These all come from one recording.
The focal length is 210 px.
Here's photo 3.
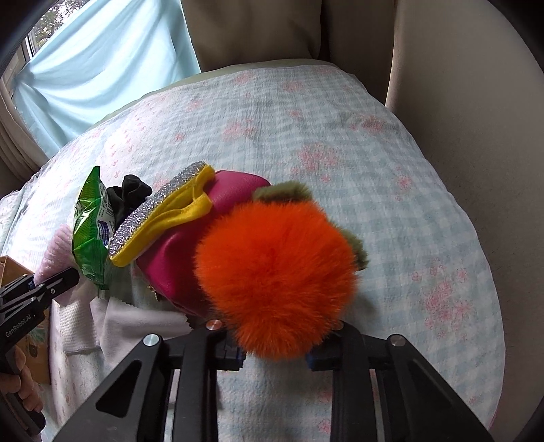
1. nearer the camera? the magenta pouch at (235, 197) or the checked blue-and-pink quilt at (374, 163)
Out of the magenta pouch at (235, 197) and the checked blue-and-pink quilt at (374, 163), closest to the camera is the magenta pouch.
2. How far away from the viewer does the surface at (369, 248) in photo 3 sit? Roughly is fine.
By my estimate, the surface at (369, 248) in photo 3 is 6 inches from the camera.
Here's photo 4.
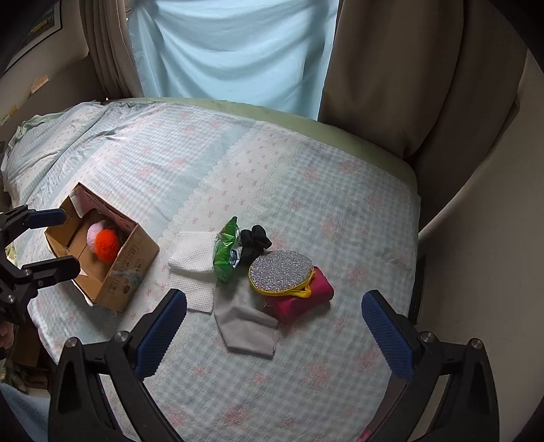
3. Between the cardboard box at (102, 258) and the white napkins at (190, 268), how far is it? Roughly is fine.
The white napkins at (190, 268) and the cardboard box at (102, 258) sit about 8 inches from each other.
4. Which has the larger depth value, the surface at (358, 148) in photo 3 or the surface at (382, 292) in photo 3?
Of the surface at (358, 148) in photo 3 and the surface at (382, 292) in photo 3, the one farther from the camera is the surface at (358, 148) in photo 3.
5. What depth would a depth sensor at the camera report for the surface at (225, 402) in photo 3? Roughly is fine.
The camera sees the surface at (225, 402) in photo 3 at a depth of 4 inches.
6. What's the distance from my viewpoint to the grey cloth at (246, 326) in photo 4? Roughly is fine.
In camera coordinates, the grey cloth at (246, 326) in photo 4 has a depth of 12 inches.
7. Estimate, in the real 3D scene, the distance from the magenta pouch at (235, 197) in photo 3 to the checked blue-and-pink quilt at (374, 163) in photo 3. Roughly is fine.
A string stretched from the magenta pouch at (235, 197) in photo 3 to the checked blue-and-pink quilt at (374, 163) in photo 3 would measure 6 inches.
